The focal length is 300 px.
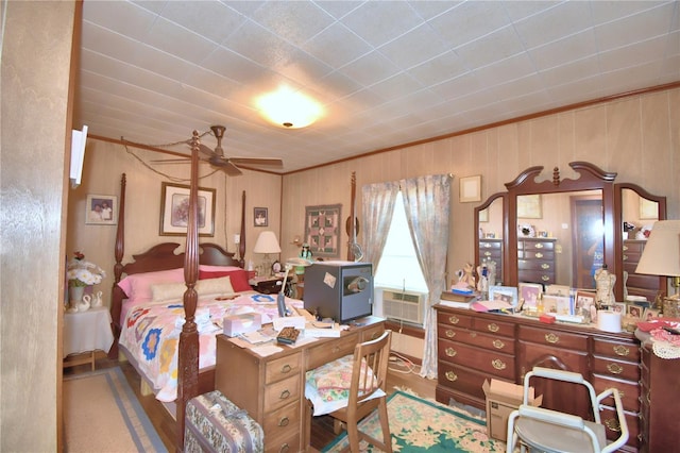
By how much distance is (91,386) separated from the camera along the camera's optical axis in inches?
113

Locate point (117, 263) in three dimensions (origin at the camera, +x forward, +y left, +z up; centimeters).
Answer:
(366, 270, -44)

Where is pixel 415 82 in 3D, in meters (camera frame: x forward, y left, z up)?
(2.27, -0.57, 1.08)

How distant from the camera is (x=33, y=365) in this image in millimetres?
665

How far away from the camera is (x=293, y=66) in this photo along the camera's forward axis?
2055mm

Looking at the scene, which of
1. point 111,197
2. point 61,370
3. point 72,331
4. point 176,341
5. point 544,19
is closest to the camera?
point 61,370

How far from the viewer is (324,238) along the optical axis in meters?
4.70

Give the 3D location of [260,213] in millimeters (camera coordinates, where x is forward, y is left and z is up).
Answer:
(5219, 1370, 230)

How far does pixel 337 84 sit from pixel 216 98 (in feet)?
3.45

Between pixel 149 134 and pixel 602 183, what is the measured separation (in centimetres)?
450

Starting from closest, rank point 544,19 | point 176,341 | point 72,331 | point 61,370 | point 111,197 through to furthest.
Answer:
1. point 61,370
2. point 544,19
3. point 176,341
4. point 72,331
5. point 111,197

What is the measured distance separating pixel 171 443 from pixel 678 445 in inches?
120

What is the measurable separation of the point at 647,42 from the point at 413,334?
3.15m

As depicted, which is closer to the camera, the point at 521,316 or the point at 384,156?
the point at 521,316

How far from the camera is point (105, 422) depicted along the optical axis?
2.35 meters

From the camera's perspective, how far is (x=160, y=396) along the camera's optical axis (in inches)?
81.8

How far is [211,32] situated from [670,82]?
3.18 m

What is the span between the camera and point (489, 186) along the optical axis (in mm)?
3072

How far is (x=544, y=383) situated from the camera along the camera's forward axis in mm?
2295

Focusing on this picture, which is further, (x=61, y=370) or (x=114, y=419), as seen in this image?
(x=114, y=419)

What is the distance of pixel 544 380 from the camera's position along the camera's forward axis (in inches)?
90.5

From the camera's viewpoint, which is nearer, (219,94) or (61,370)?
(61,370)

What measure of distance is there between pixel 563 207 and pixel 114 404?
4.23 metres
